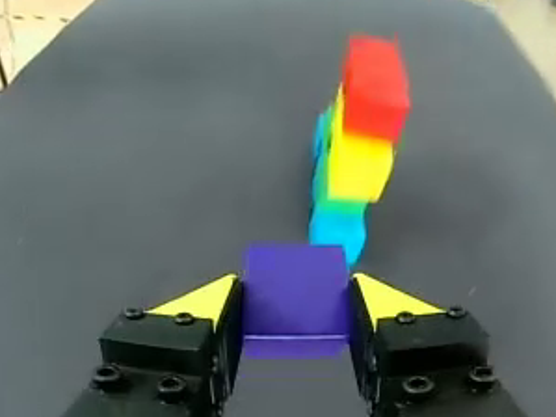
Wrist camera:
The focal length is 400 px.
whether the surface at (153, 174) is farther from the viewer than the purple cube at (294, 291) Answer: yes
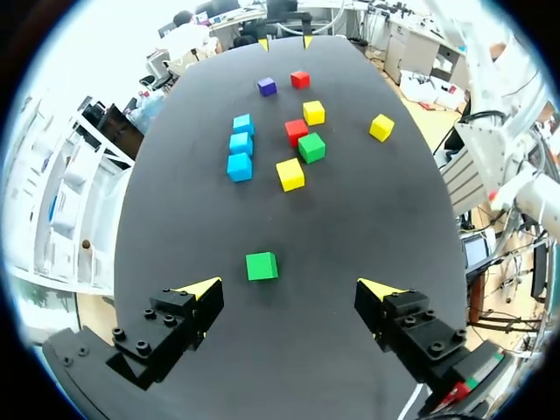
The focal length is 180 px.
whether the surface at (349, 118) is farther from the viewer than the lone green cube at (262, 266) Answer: yes
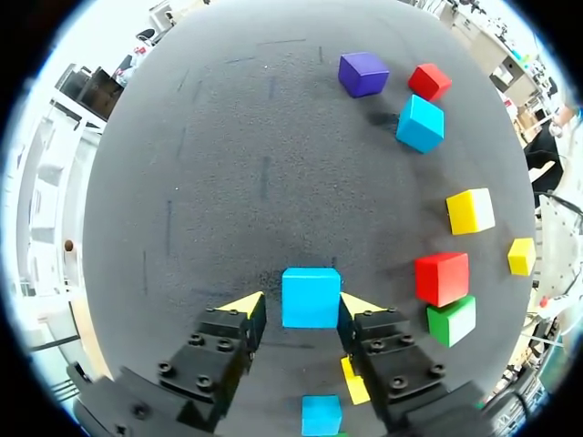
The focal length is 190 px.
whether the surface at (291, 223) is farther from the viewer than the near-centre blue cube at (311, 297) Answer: yes
